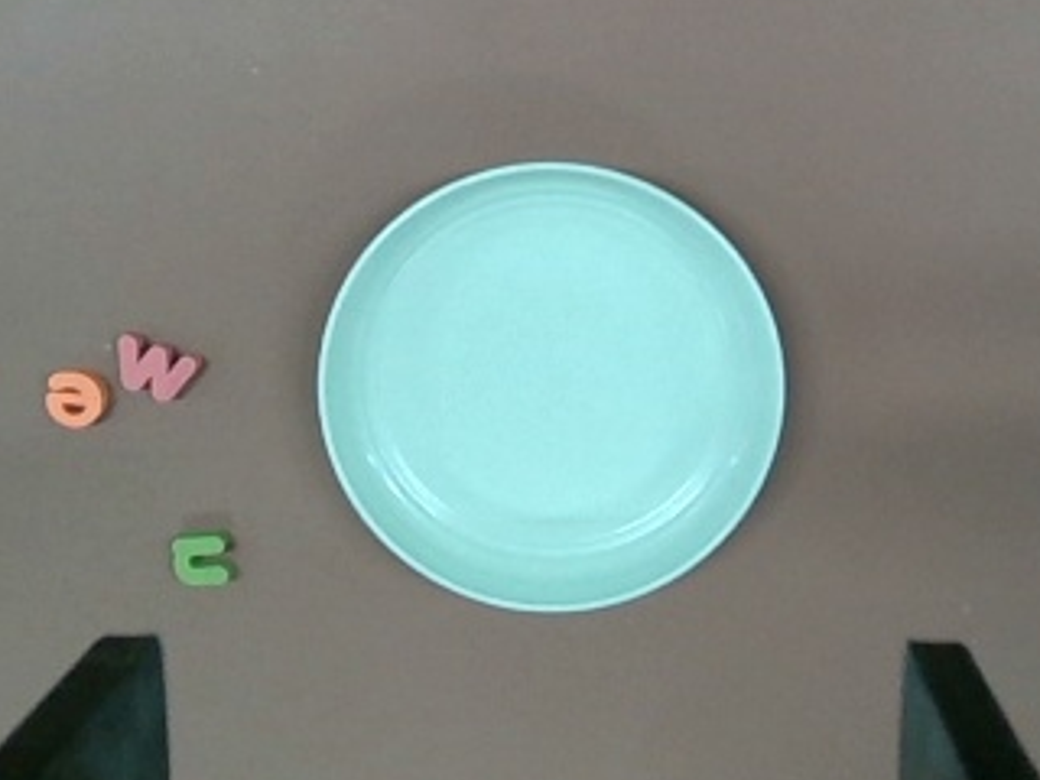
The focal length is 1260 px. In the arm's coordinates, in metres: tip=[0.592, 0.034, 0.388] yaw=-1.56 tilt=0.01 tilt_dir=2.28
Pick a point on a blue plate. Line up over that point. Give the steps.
Blue plate: at (550, 372)
Going straight down, the gripper lands at: (601, 242)
Offset right in the picture ≈ -0.024 m
Offset up in the picture ≈ -0.059 m
Picture right, in the arm's axes = (cos(yaw), sin(yaw)) = (cos(-1.56), sin(-1.56)) = (0.011, -1.000)
Picture up, in the arm's axes = (-sin(yaw), cos(yaw)) = (1.000, 0.011)
Move = offset right * picture right + offset up * picture up = -0.024 * (0.011, -1.000) + (-0.059) * (1.000, 0.011) = (-0.059, 0.023) m
Target = tip + move = (0.592, 0.034) + (-0.059, 0.023) = (0.533, 0.057) m
Distance to move = sqrt((-0.059)^2 + 0.023^2) = 0.063 m
Lined up to begin with (within 0.02 m)? 0.063 >= 0.02, so no
